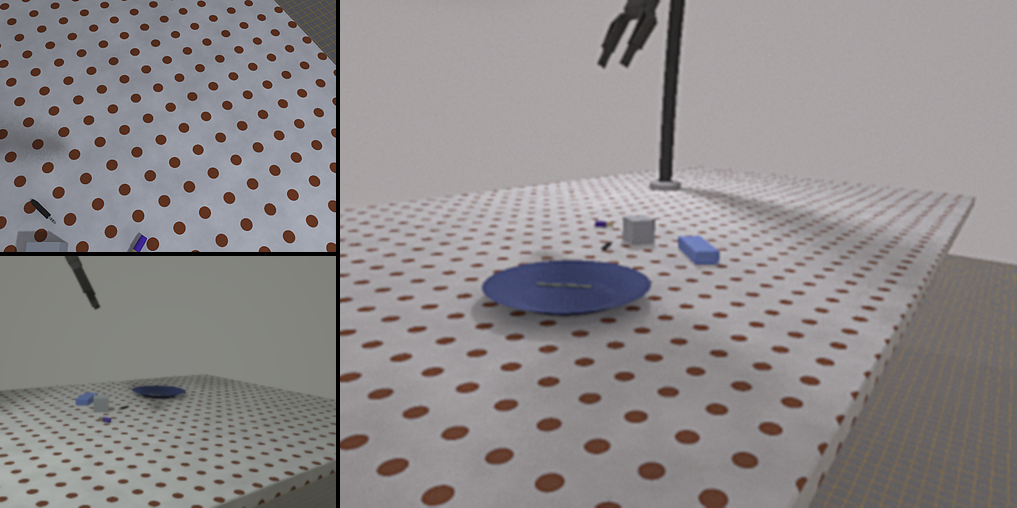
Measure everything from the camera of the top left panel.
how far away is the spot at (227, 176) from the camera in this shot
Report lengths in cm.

It's 46.2cm away.

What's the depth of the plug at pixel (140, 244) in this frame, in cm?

Estimated at 40.3cm.

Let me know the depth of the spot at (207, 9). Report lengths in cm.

I'd estimate 60.1cm.

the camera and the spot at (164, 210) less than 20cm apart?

nope

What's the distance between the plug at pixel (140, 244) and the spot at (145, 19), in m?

My estimate is 0.411m.

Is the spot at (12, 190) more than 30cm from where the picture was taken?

yep

